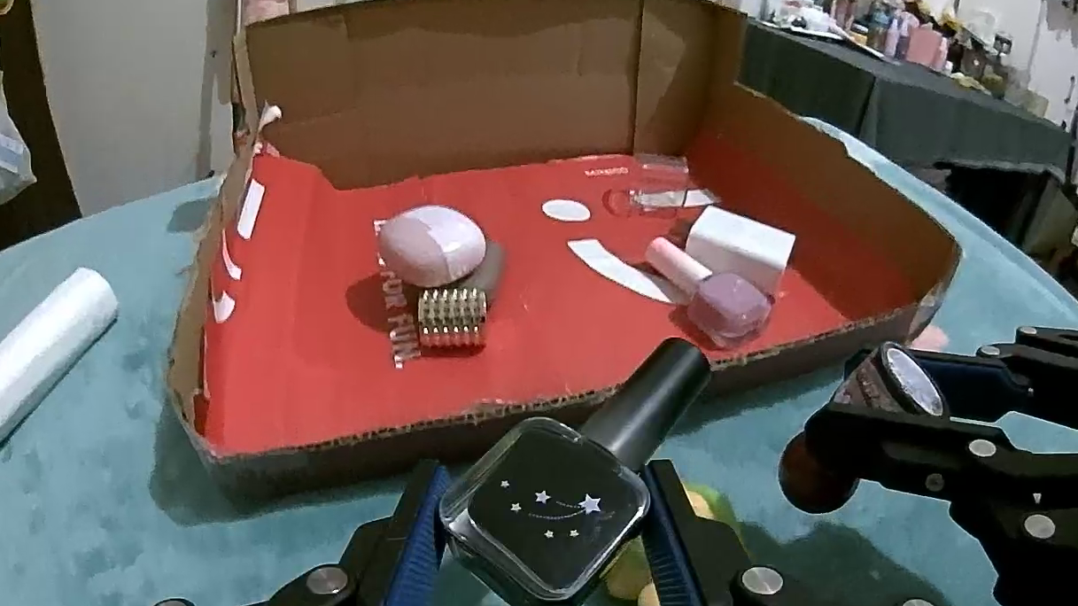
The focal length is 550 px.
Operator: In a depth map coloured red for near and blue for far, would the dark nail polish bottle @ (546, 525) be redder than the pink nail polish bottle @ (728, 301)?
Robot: yes
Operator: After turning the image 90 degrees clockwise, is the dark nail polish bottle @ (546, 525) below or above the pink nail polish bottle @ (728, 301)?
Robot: above
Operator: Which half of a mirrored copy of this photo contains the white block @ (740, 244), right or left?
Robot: left
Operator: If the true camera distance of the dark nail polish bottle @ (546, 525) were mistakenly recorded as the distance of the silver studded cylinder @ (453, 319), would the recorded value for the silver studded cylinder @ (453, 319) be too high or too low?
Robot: too low
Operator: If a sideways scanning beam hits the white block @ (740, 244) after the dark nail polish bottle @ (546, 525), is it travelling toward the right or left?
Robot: right
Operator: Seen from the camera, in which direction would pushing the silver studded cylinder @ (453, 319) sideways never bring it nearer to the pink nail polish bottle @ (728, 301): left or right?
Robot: left
